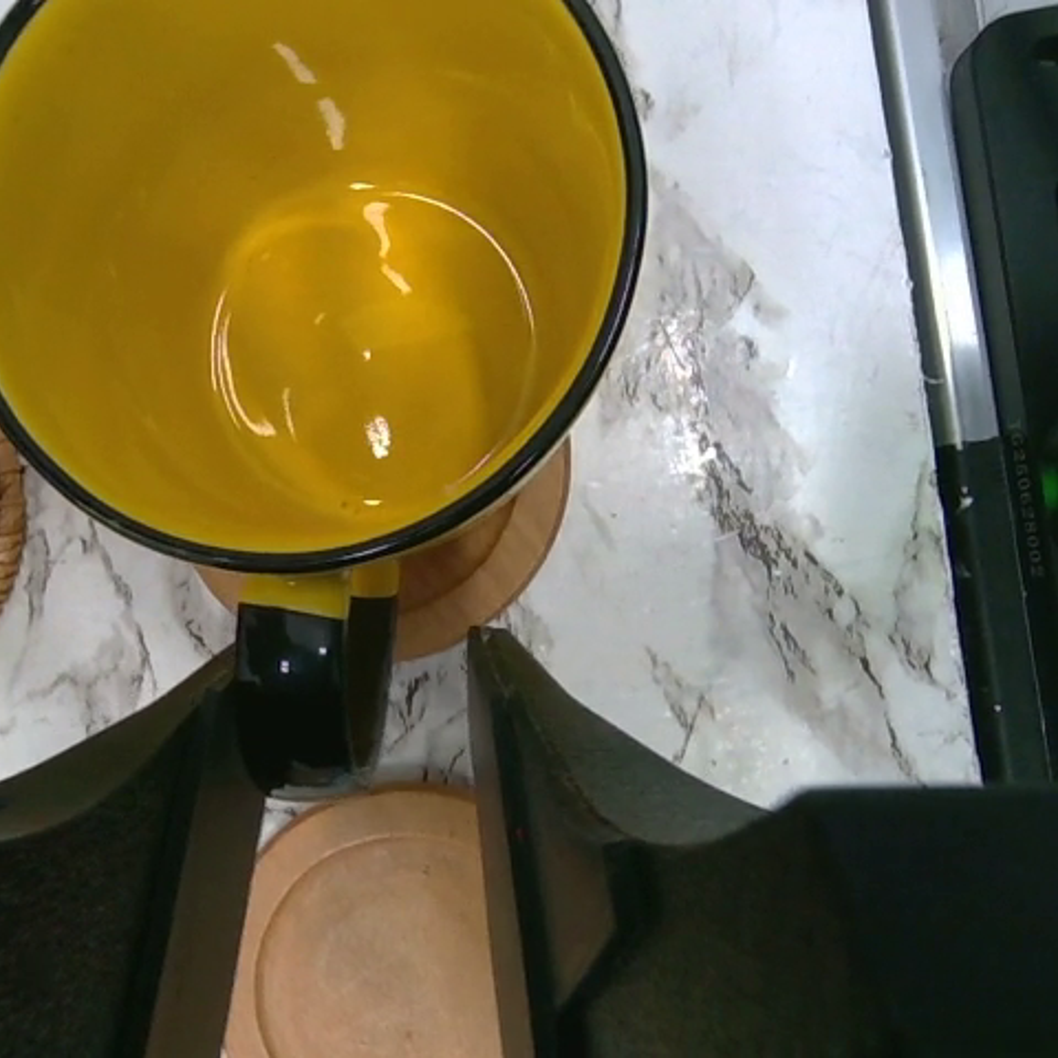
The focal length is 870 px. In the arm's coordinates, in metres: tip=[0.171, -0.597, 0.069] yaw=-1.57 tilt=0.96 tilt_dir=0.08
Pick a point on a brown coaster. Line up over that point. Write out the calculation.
Brown coaster: pixel (461, 583)
Where the gripper would land: (371, 647)
Offset right in the picture ≈ 0.013 m
Offset up in the picture ≈ 0.013 m
Picture right, in the arm's axes = (cos(yaw), sin(yaw)) = (cos(-1.57), sin(-1.57)) = (0.001, -1.000)
Picture up, in the arm's axes = (-sin(yaw), cos(yaw)) = (1.000, 0.001)
Move = offset right × picture right + offset up × picture up = 0.013 × (0.001, -1.000) + 0.013 × (1.000, 0.001) = (0.013, -0.013) m
Goal = tip + move = (0.171, -0.597) + (0.013, -0.013) = (0.184, -0.610) m
Distance to move = √(0.013² + (-0.013)²) = 0.018 m
Lined up already (within 0.02 m)? 0.018 < 0.02, so yes
